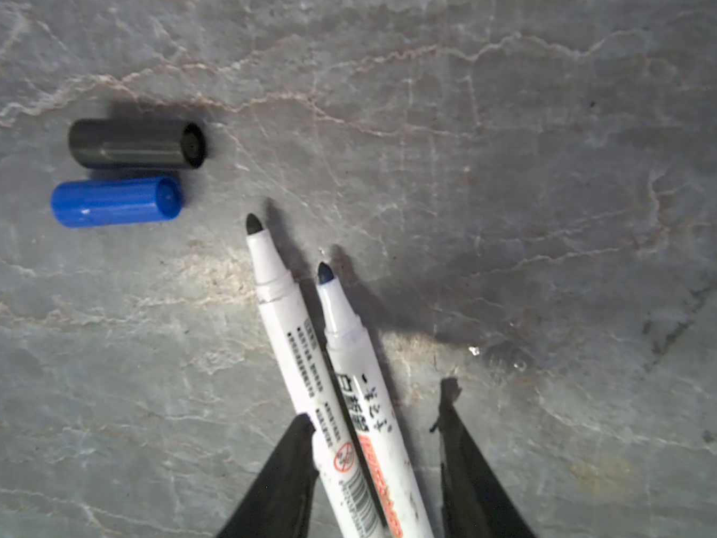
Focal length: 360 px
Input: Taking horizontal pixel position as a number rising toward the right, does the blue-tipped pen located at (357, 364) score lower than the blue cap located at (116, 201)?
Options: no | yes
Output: no
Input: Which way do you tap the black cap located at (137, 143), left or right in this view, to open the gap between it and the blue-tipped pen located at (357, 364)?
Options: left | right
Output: left
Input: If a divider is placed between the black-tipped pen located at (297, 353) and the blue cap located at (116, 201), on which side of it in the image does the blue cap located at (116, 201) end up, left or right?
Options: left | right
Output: left
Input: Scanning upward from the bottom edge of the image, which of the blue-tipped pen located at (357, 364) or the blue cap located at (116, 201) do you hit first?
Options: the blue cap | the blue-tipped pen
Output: the blue-tipped pen
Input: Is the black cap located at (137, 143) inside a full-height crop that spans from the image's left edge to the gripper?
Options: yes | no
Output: yes
